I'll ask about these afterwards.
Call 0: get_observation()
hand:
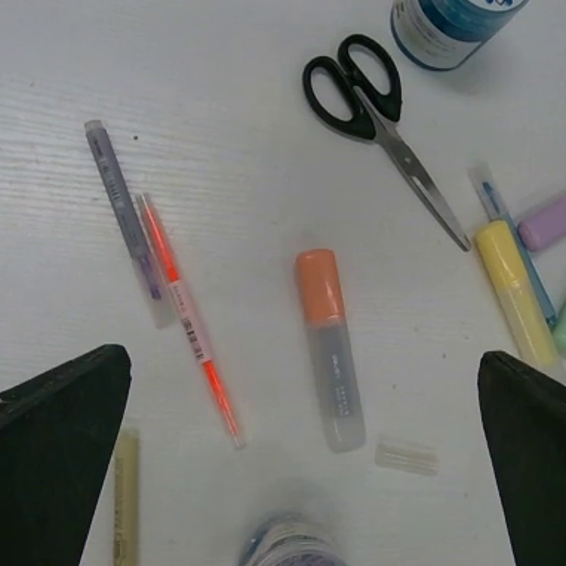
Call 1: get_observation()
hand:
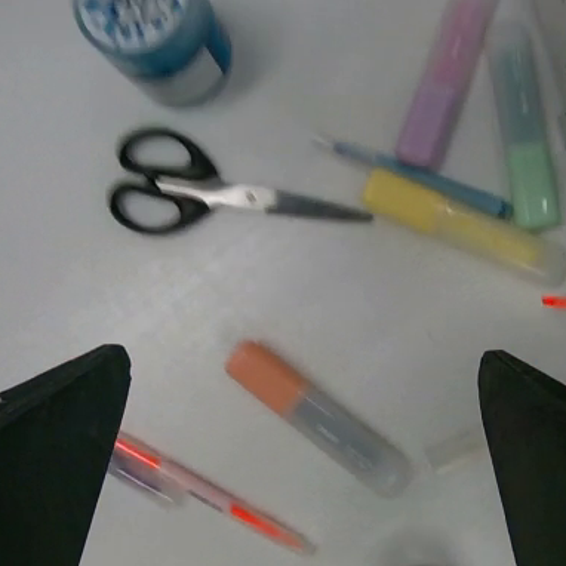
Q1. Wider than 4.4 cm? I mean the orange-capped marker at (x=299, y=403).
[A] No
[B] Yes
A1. [A]

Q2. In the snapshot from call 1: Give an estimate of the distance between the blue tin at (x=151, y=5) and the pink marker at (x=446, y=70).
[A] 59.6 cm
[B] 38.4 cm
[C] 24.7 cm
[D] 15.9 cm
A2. [D]

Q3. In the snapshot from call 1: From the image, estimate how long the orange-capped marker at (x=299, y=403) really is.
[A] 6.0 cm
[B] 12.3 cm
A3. [B]

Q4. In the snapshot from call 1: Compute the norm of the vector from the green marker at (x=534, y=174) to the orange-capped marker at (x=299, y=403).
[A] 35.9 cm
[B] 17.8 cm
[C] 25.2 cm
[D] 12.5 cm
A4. [B]

